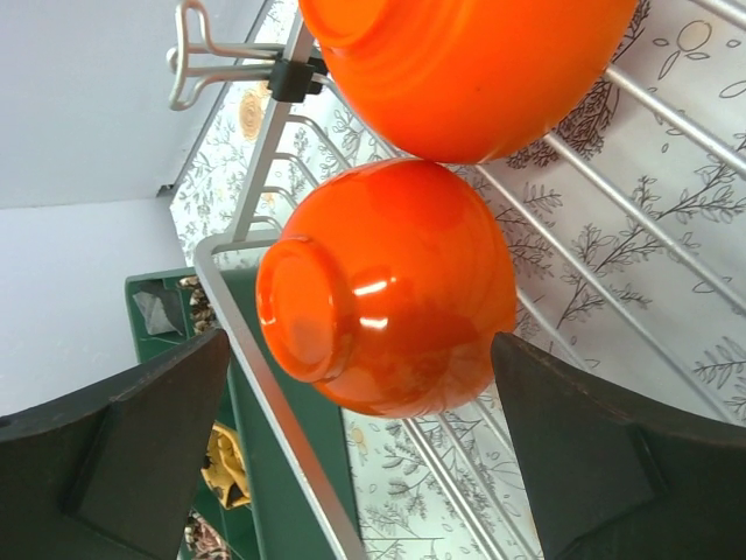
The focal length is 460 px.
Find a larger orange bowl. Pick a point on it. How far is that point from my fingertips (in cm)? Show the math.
Where the fingertips would meet: pixel (359, 339), depth ≈ 14.9 cm
Larger orange bowl: pixel (387, 285), depth ≈ 14.0 cm
Ahead = object depth - fingertip depth = 14.0 - 14.9 = -0.9 cm
Right of the fingertips ≈ 0.9 cm
Down from the fingertips ≈ -1.8 cm
Total distance = √(ahead² + right² + down²) = √((-0.9)² + 0.9² + (-1.8)²) = 2.2 cm
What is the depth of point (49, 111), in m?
0.372
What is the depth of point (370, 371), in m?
0.151
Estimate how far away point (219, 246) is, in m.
0.268
